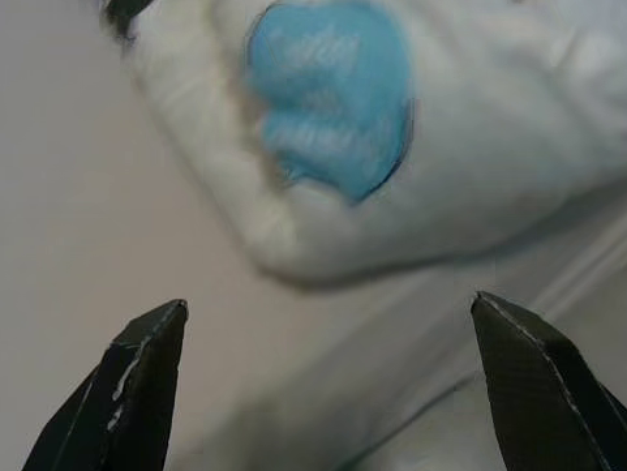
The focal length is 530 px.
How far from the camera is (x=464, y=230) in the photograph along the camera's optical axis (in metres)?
0.26

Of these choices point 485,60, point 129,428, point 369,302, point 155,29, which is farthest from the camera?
point 155,29

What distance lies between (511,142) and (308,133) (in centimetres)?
8.2

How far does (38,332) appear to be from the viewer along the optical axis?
0.34 m

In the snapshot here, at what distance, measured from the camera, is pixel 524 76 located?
19.9cm

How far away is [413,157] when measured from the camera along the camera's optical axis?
0.21 metres

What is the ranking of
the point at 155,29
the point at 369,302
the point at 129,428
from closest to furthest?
the point at 129,428 < the point at 369,302 < the point at 155,29

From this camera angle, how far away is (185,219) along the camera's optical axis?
14.15 inches

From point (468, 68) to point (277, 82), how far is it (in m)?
0.08

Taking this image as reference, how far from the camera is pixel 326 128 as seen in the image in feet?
0.73

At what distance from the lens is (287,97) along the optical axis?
0.23 m

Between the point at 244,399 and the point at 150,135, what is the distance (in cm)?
22.0

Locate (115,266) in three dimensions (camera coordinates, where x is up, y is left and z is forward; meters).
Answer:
(-0.021, 0.134, 0.356)

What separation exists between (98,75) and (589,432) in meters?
0.47

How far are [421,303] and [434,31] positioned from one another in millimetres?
159

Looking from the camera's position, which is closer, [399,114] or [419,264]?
[399,114]

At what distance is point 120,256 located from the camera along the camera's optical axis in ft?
1.18

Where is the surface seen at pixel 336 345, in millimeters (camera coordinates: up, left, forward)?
(-62, -13, 302)

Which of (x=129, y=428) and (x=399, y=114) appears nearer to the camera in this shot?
(x=129, y=428)

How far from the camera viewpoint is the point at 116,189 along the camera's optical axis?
0.39m

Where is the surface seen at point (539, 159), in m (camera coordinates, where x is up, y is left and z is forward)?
(0.031, -0.091, 0.219)

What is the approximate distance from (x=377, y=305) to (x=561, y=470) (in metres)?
0.22

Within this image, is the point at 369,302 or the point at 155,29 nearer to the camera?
the point at 369,302
